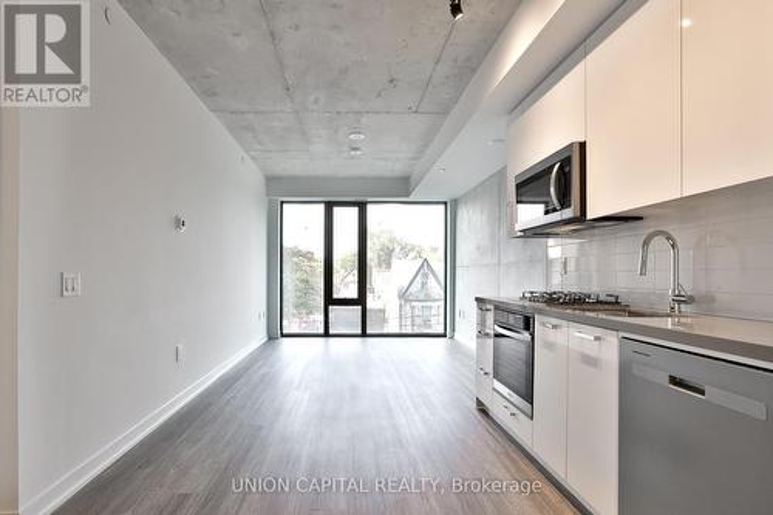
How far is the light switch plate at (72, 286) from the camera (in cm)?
230.5
